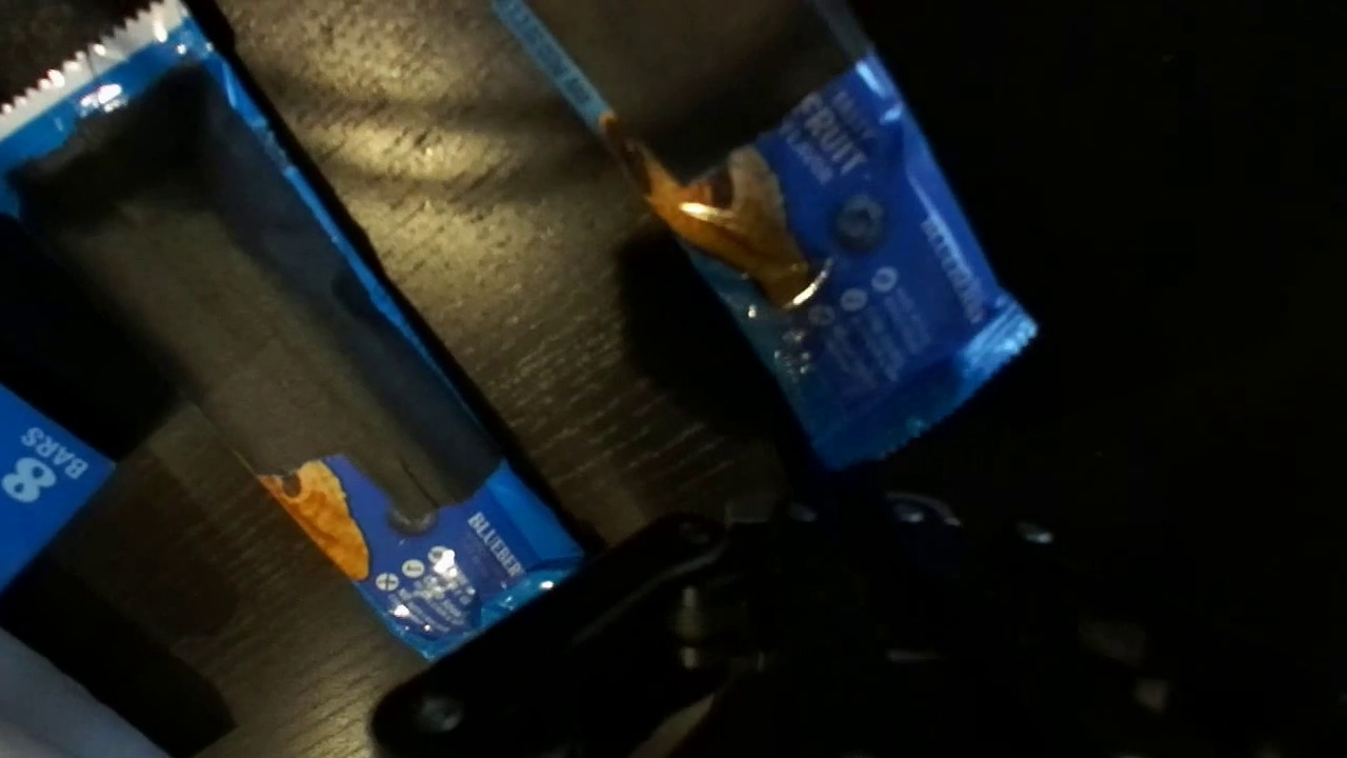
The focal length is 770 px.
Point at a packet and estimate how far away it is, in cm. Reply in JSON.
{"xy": [156, 191], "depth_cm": 12.8}
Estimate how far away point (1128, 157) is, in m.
0.14
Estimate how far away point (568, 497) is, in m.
0.18
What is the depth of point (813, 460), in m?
0.15
